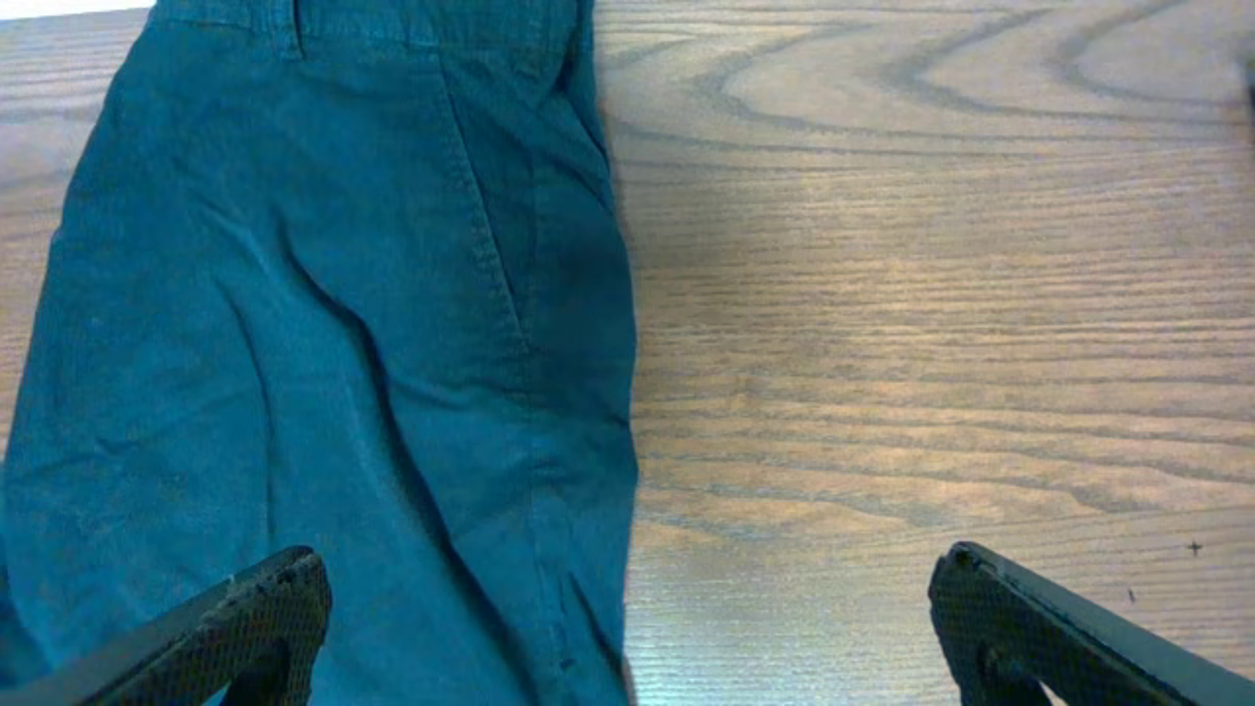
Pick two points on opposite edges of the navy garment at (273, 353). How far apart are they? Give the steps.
Physical size ≈ 24.3 cm
Edges: (30, 353), (634, 353)
Size in pixels = 634 − 30 = 604 px
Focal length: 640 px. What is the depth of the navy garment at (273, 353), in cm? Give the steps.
Distance from the camera = focal length × physical size / size in pixels = 640 × 24.3 / 604 = 25.7 cm
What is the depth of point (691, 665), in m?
0.28
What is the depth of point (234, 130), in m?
0.27
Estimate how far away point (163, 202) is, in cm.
26.4
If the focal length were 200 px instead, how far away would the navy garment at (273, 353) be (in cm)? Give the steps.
Distance from the camera = focal length × physical size / size in pixels = 200 × 24.3 / 604 = 8.0 cm
